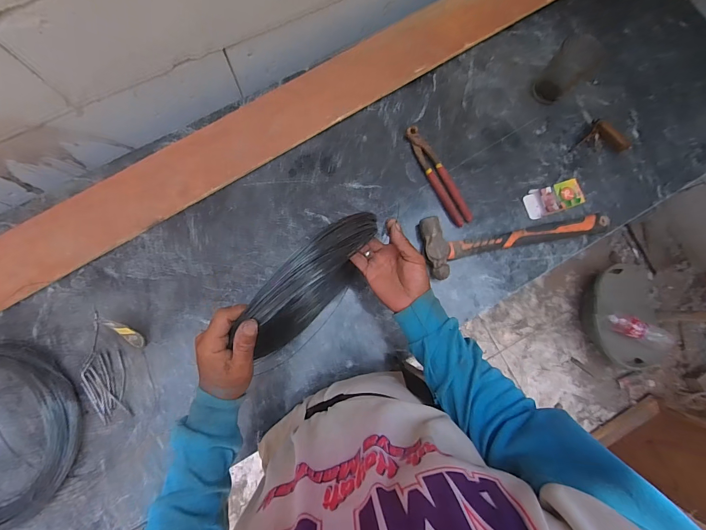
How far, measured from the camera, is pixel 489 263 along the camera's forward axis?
2.232 feet

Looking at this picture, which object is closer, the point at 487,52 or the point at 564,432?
the point at 564,432

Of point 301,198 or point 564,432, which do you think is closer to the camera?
point 564,432

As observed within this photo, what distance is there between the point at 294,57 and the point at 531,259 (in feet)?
2.264

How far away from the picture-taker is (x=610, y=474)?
0.292m

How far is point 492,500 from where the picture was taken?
242mm

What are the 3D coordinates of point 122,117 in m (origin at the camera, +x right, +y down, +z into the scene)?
(-0.487, -0.311, 0.734)

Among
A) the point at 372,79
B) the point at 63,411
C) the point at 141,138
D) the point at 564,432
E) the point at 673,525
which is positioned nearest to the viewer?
the point at 673,525

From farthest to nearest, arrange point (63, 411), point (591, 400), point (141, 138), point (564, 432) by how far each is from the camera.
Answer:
point (591, 400), point (141, 138), point (63, 411), point (564, 432)

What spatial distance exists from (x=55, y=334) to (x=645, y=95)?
124.6 cm

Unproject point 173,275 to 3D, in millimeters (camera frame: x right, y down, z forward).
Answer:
(-335, 20, 650)

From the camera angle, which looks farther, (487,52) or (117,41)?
(487,52)

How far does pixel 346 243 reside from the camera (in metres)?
0.412

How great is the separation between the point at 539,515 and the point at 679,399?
5.468ft

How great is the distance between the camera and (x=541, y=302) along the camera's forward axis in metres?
1.452

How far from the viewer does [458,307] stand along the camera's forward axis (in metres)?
0.659

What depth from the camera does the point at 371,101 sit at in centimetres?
69.8

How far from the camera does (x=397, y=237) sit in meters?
0.480

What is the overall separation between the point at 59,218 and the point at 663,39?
1.265m

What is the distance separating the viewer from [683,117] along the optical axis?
2.378 feet

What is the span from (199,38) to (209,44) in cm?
2.5

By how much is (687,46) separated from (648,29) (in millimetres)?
85

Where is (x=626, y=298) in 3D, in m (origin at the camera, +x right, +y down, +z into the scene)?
(1.119, 0.138, 1.422)
